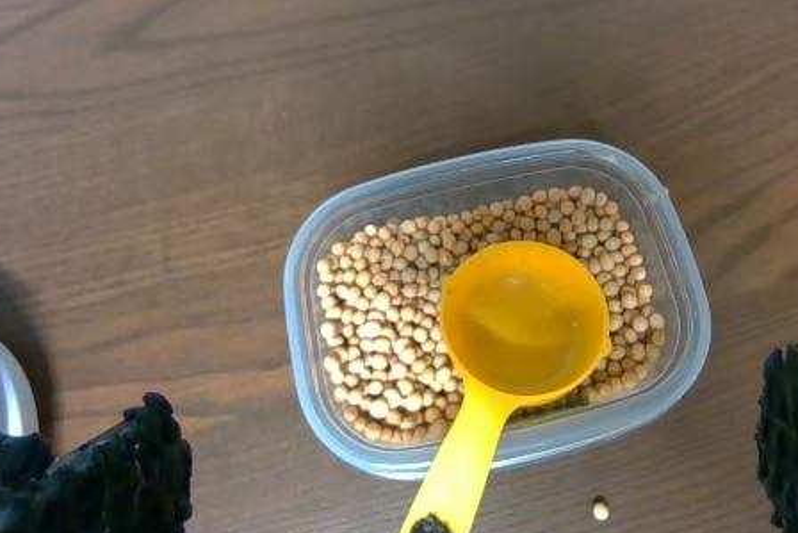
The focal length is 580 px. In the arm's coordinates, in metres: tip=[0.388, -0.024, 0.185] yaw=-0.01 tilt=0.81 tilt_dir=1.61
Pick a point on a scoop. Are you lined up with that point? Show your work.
Scoop: at (524, 319)
Going straight down, the gripper lands at: (466, 454)
Gap right in the image ≈ 0.023 m
Gap up in the image ≈ 0.051 m
Image right, in the arm's axes = (cos(yaw), sin(yaw)) = (cos(-0.01), sin(-0.01)) = (1.000, -0.010)
Image up, in the arm's axes = (-sin(yaw), cos(yaw)) = (0.010, 1.000)
Move = gap right × image right + gap up × image up = 0.023 × (1.000, -0.010) + 0.051 × (0.010, 1.000) = (0.024, 0.051) m
Target = tip + move = (0.388, -0.024) + (0.024, 0.051) = (0.412, 0.027) m
Length of the move = √(0.024² + 0.051²) = 0.056 m
Lined up (within 0.02 m)? 0.056 ≥ 0.02, so no
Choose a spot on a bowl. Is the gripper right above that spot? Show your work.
Bowl: at (453, 186)
Going straight down, the gripper lands at: (466, 454)
Gap right in the image ≈ -0.005 m
Gap up in the image ≈ 0.107 m
Image right, in the arm's axes = (cos(yaw), sin(yaw)) = (cos(-0.01), sin(-0.01)) = (1.000, -0.010)
Image up, in the arm's axes = (-sin(yaw), cos(yaw)) = (0.010, 1.000)
Move = gap right × image right + gap up × image up = -0.005 × (1.000, -0.010) + 0.107 × (0.010, 1.000) = (-0.004, 0.107) m
Target = tip + move = (0.388, -0.024) + (-0.004, 0.107) = (0.384, 0.083) m
Length of the move = √((-0.004)² + 0.107²) = 0.107 m
Lined up (within 0.02 m)? 0.107 ≥ 0.02, so no
